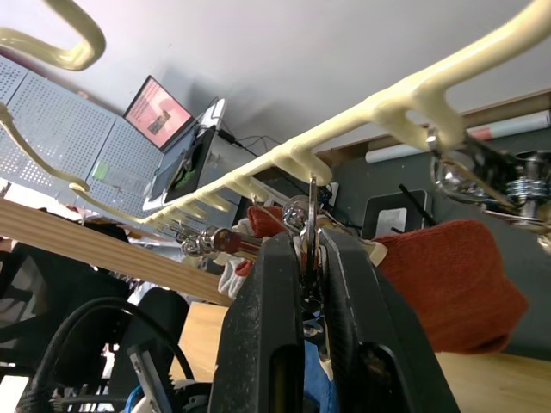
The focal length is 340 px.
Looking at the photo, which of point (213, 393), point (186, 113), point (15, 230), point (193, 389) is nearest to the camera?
point (213, 393)

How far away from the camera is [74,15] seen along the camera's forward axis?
0.125 m

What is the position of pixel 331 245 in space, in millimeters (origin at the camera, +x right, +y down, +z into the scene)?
(14, 11, 87)

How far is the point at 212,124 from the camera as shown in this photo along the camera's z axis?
3.745 feet

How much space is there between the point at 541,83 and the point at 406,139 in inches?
42.38

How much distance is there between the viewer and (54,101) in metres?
1.519

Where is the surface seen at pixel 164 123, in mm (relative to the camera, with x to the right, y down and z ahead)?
(-452, -328, 1352)

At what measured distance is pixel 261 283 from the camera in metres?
0.071

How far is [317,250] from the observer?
95mm

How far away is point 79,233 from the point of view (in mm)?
481

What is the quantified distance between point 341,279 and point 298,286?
0.010 metres

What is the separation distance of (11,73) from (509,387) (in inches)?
76.23

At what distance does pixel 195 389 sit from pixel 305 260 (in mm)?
131

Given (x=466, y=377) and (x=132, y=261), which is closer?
(x=466, y=377)

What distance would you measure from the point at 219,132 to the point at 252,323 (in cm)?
108.2

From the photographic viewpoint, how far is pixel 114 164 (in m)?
1.599

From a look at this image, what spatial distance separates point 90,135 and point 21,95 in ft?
1.037

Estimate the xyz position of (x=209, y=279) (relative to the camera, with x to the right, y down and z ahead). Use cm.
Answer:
(-11.3, 12.8, 57.6)

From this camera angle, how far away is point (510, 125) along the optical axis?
96.0cm

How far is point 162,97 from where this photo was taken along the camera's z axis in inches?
49.34

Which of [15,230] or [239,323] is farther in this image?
[15,230]

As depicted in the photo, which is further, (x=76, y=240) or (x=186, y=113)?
(x=186, y=113)

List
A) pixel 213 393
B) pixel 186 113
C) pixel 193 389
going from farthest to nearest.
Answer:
1. pixel 186 113
2. pixel 193 389
3. pixel 213 393
